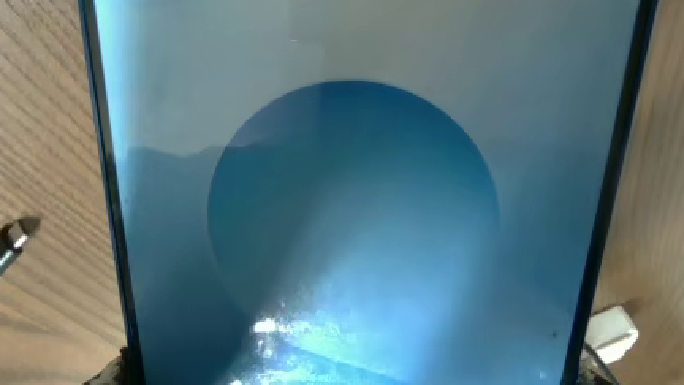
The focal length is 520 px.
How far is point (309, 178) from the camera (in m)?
0.076
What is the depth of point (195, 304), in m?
0.085
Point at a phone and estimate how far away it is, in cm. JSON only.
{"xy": [366, 81], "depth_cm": 7.1}
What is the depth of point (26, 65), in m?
0.147
